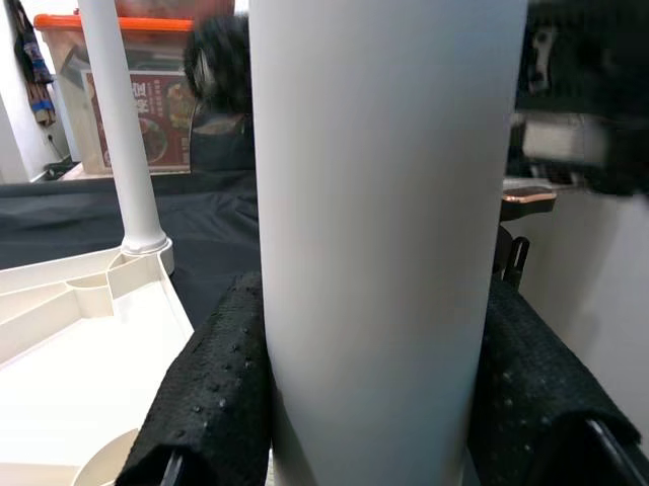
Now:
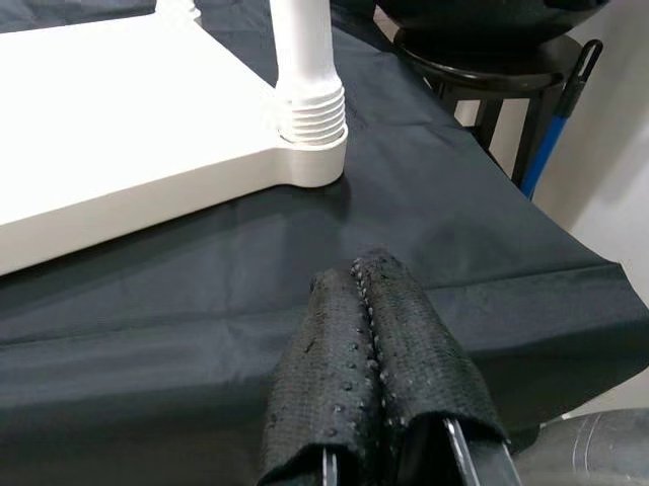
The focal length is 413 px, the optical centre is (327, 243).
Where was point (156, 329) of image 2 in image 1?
out of view
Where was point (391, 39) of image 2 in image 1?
hidden
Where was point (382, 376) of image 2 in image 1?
on the gripper
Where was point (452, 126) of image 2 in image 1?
hidden
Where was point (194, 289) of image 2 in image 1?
out of view
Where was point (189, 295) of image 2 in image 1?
out of view
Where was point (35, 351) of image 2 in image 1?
out of view
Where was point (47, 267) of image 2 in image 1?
out of view
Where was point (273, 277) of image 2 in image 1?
out of view
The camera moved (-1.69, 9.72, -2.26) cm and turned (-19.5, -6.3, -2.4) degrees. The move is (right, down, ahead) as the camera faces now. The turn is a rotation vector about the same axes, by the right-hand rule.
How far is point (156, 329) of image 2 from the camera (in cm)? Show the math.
In image 1: out of view, so can't triangulate
Depth by eye ≈ 23.6 cm
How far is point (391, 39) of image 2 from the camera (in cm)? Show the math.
In image 1: hidden, so can't triangulate
Depth by eye ≈ 66.1 cm
